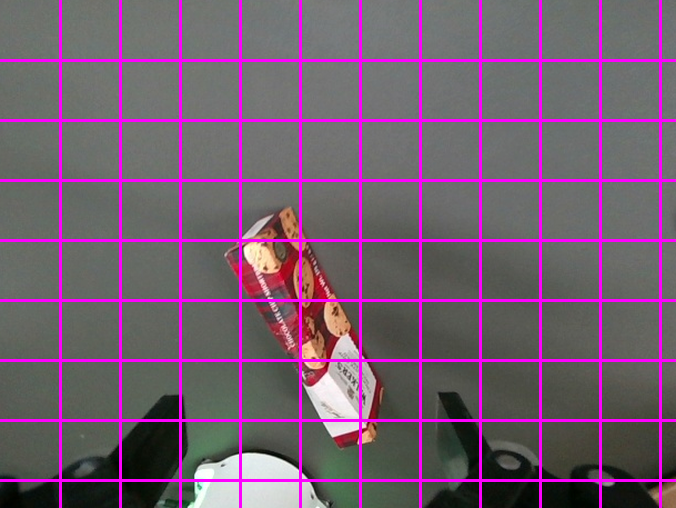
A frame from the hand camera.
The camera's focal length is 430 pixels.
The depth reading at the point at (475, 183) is 40.1 cm.
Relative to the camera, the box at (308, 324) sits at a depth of 40.5 cm.
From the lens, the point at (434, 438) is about 51.8 cm away.
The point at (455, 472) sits 12.3 cm from the camera.
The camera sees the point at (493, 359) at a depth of 46.7 cm.
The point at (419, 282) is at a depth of 44.6 cm.
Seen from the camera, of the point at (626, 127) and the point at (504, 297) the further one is the point at (504, 297).
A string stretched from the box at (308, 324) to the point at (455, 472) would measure 28.8 cm.
